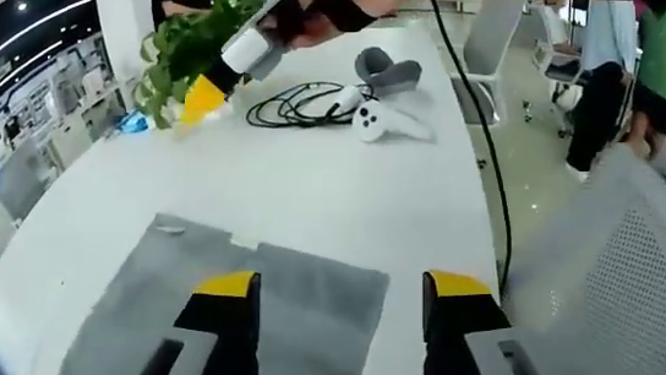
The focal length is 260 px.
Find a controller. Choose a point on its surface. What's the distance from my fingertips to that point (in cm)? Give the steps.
Where the fingertips would meet: at (346, 256), depth ≈ 12.4 cm
Controller: at (376, 120), depth ≈ 41.1 cm
Ahead = object depth − fingertip depth = 41.1 − 12.4 = 28.7 cm
Right of the fingertips ≈ 4.1 cm
Down from the fingertips ≈ -10.7 cm
Total distance = √(ahead² + right² + down²) = √(28.7² + 4.1² + (-10.7)²) = 30.9 cm
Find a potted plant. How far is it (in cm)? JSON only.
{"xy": [185, 44], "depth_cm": 41.7}
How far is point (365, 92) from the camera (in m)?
0.546
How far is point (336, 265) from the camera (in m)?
0.244
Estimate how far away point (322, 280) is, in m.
0.231
